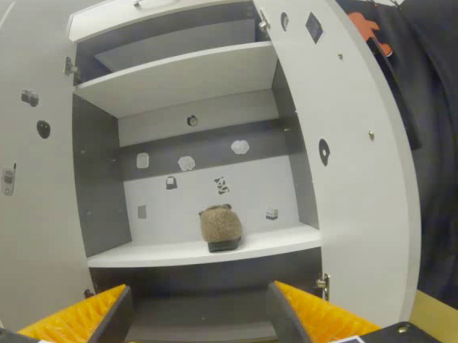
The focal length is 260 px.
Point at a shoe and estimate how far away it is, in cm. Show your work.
Location: (218, 219)
Edges: (200, 230), (241, 225)
Apparent size = sqrt((241 - 200)^2 + (230 - 225)^2) = 41 px
Physical size ≈ 7.3 cm
Depth = focal length * physical size / apparent size = 260 * 7.3 / 41 = 46.3 cm
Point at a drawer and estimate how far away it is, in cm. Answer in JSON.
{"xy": [161, 0], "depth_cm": 49.8}
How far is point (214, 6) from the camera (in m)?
0.488
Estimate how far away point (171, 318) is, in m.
0.522
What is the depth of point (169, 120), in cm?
76.8
